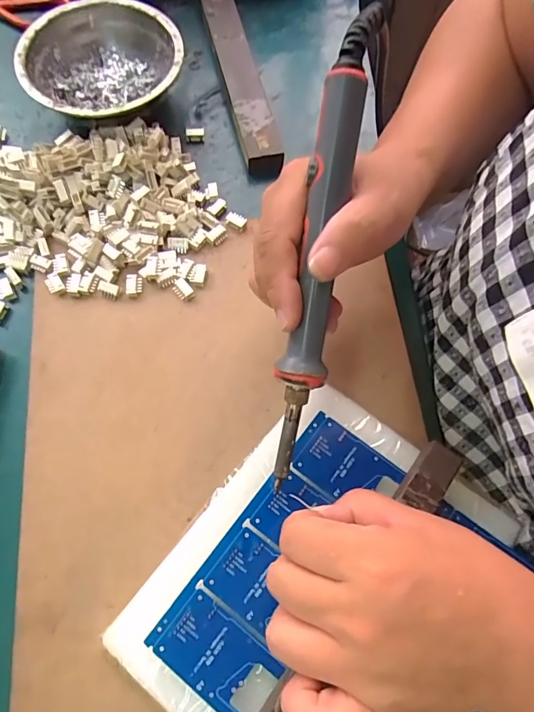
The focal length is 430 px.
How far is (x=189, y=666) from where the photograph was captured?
20.5 centimetres

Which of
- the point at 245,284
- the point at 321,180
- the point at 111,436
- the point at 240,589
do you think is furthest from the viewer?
the point at 245,284

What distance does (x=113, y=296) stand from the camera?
0.313 m

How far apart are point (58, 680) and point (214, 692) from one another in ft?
0.303

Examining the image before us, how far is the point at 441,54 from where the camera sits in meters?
0.303

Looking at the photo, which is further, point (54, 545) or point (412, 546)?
point (54, 545)

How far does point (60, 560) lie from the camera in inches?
9.47

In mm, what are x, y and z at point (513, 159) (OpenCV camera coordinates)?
(120, -95, 223)

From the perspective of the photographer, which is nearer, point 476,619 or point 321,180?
point 476,619

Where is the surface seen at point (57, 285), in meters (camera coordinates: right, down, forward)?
(-0.153, -0.050, 0.311)

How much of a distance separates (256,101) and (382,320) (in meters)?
0.215

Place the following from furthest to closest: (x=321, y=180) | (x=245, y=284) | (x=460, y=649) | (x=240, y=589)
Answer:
(x=245, y=284) > (x=240, y=589) > (x=321, y=180) > (x=460, y=649)

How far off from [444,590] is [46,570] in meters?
0.219

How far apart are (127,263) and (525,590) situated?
311 millimetres

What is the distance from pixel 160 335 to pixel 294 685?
0.224m

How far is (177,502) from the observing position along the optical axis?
25.9 centimetres

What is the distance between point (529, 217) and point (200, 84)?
31.9 centimetres

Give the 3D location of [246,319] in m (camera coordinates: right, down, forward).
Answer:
(-0.016, -0.025, 0.316)

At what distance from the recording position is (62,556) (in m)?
0.242

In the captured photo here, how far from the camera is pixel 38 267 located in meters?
0.319

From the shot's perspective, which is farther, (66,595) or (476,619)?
(66,595)

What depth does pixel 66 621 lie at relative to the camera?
23.0 cm

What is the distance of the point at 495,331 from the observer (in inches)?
8.48
